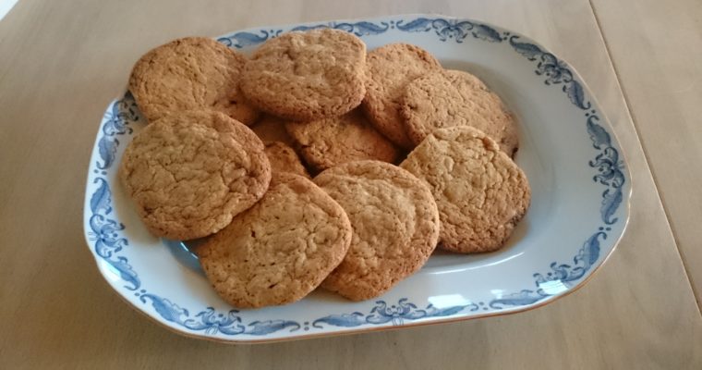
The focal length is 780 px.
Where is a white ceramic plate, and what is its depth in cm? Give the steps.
Position in the image: (446, 281)
Edge pixels: (99, 266), (620, 155)
Apparent size = √((620 − 99)² + (266 − 155)²) = 533 px
Real size ≈ 34.0 cm
Depth = focal length × real size ÷ apparent size = 780 × 34.0 ÷ 533 = 49.8 cm
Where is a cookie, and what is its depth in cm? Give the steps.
Position in the image: (277, 246)
Edge pixels: (214, 289), (338, 205)
Apparent size = √((338 − 214)² + (289 − 205)²) = 150 px
Real size ≈ 9.0 cm
Depth = focal length × real size ÷ apparent size = 780 × 9.0 ÷ 150 = 46.8 cm
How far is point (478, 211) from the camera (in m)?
0.509
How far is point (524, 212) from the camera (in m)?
0.519
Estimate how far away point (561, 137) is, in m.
0.555
